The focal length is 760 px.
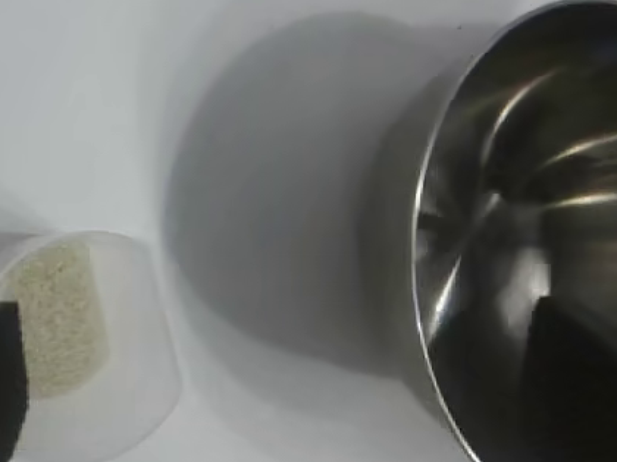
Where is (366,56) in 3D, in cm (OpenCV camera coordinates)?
(3.0, -9.2, 39.4)

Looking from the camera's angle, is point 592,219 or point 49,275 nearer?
point 49,275

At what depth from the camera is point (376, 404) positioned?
0.402 metres

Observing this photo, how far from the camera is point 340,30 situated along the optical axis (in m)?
0.386

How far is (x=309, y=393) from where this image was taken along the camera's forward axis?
0.380 metres

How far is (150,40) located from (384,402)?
218 millimetres

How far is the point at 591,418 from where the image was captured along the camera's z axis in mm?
101

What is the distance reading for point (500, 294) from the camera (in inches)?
15.61

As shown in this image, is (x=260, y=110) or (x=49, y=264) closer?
(x=49, y=264)

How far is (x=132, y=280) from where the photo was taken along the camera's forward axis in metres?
0.282

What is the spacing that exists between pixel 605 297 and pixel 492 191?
7.5cm

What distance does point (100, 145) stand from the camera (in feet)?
1.062

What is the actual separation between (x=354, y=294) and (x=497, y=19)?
0.598 feet

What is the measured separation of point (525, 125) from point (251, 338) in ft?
0.568

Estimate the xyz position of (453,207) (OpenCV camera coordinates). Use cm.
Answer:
(7.3, -1.2, 38.9)

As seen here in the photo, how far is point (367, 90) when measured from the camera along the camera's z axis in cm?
39.4

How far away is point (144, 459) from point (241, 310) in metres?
0.077

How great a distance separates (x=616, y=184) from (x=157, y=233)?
22.7cm

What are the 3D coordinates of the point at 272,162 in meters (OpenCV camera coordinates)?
(-0.017, -0.034, 0.366)

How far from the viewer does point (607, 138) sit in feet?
1.245

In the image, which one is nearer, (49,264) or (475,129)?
(49,264)
